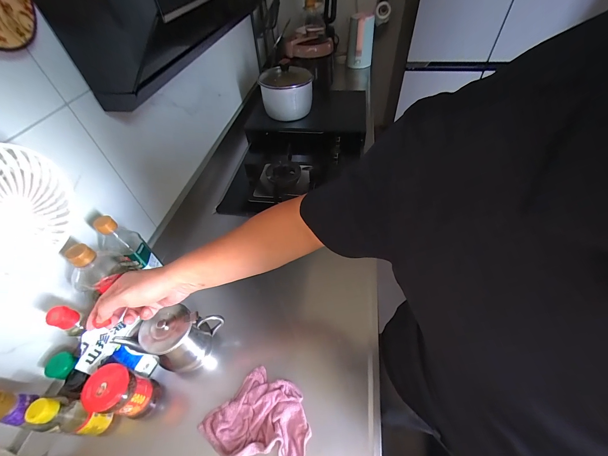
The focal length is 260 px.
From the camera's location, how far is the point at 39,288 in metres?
0.44

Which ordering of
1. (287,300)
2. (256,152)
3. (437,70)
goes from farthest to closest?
(437,70) → (256,152) → (287,300)

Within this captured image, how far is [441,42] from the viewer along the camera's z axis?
1.33 meters

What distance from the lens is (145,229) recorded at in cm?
69.1

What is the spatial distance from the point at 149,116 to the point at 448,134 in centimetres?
69.3

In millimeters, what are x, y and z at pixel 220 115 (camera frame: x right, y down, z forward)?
(-330, -447, 1046)

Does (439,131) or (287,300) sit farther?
(287,300)

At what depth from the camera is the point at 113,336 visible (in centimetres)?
47.2

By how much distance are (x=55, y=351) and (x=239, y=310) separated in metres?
0.35

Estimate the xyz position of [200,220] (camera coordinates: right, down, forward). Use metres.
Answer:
(-0.329, -0.025, 0.833)

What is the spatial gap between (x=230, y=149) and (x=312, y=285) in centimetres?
63.7

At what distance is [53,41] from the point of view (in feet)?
1.39

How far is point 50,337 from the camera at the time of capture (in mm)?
464

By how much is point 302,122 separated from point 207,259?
83.1 centimetres

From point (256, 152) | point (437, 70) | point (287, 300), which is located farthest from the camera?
point (437, 70)

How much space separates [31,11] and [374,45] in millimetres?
1546

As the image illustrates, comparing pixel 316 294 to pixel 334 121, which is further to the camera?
pixel 334 121

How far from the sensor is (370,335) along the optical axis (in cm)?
67.5

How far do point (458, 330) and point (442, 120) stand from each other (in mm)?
192

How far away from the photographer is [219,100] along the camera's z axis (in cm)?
100.5

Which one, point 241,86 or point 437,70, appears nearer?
point 241,86

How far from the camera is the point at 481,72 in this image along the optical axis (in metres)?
1.37

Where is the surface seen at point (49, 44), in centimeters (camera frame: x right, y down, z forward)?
(-40.6, -29.3, 42.0)
